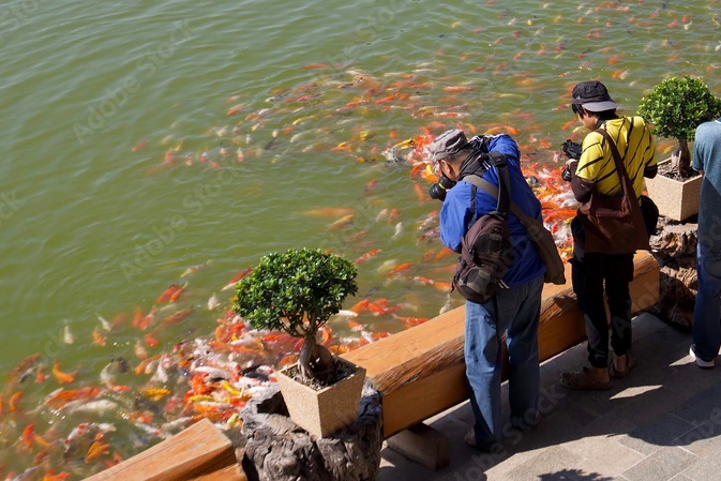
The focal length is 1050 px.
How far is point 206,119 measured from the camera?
39.4 ft

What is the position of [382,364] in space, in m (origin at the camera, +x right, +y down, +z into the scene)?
(0.12, 0.68, 5.74)

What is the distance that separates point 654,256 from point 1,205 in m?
6.72

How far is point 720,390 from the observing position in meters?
6.31

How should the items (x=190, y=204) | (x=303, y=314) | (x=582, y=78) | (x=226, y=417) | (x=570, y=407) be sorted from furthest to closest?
(x=582, y=78) → (x=190, y=204) → (x=226, y=417) → (x=570, y=407) → (x=303, y=314)

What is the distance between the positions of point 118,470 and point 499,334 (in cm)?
210

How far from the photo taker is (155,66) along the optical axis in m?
13.3

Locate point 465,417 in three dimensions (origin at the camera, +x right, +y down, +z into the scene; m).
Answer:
(0.65, 1.10, 6.48)

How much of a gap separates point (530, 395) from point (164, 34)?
956cm

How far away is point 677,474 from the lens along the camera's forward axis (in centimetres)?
559

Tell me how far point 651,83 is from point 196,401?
23.0 feet

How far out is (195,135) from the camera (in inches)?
460

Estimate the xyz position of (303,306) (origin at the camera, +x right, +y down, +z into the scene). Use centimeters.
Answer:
(-28, 32, 513)

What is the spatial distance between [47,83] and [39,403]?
241 inches

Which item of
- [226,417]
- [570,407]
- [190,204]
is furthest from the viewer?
[190,204]

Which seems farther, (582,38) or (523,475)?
(582,38)

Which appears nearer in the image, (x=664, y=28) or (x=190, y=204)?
(x=190, y=204)

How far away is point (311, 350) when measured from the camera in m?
5.17

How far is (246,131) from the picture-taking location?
11705mm

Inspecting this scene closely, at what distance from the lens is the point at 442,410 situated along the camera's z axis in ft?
19.7

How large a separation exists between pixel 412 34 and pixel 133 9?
4022mm

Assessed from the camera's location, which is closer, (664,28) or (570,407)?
(570,407)

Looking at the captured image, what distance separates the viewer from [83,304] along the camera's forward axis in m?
9.04
